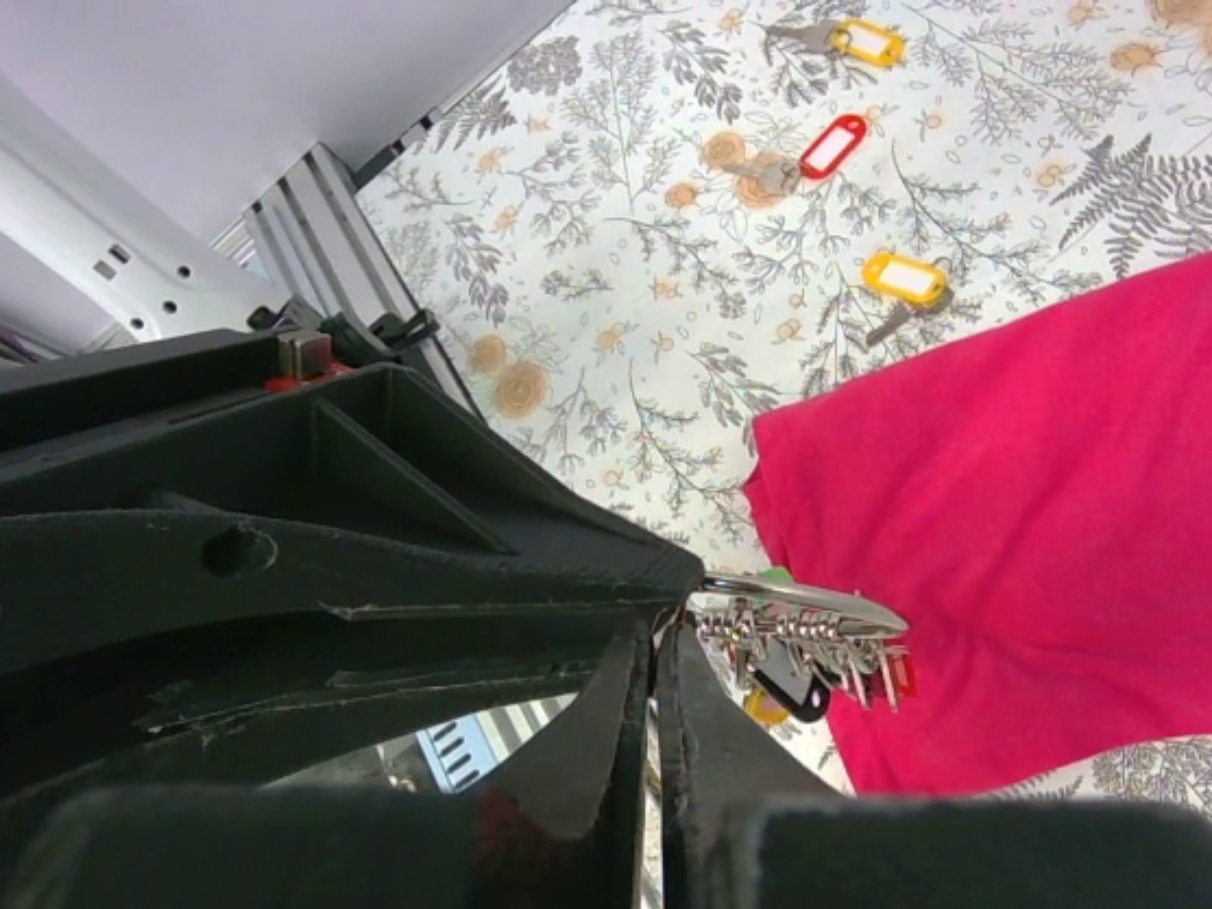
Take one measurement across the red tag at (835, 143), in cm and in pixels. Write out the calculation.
Real span ≈ 4.9 cm
Edges: (806, 176), (860, 116)
Apparent span = √((860 - 806)² + (176 - 116)²) = 81 px
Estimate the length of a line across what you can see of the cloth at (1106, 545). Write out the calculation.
Real span ≈ 21.1 cm
Edges: (1036, 314), (1164, 735)
Apparent span = √((1164 - 1036)² + (735 - 314)²) = 440 px
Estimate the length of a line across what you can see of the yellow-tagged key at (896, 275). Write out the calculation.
Real span ≈ 4.8 cm
Edges: (864, 264), (942, 291)
Apparent span = √((942 - 864)² + (291 - 264)²) = 83 px
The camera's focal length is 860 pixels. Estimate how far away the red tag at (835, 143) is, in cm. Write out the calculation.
Depth = focal length · real span / apparent span = 860 · 4.9 / 81 = 52.0 cm
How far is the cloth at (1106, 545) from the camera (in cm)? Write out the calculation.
Depth = focal length · real span / apparent span = 860 · 21.1 / 440 = 41.2 cm
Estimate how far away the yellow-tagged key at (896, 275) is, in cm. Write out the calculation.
Depth = focal length · real span / apparent span = 860 · 4.8 / 83 = 49.7 cm
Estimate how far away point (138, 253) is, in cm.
39.2
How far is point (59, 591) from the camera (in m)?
0.108
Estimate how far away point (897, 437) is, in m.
0.429
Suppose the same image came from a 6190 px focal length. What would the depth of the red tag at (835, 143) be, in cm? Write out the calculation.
Depth = focal length · real span / apparent span = 6190 · 4.9 / 81 = 374.5 cm
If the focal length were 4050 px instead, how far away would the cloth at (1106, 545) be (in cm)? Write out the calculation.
Depth = focal length · real span / apparent span = 4050 · 21.1 / 440 = 194.2 cm
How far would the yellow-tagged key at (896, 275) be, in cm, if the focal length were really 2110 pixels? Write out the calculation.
Depth = focal length · real span / apparent span = 2110 · 4.8 / 83 = 122.0 cm
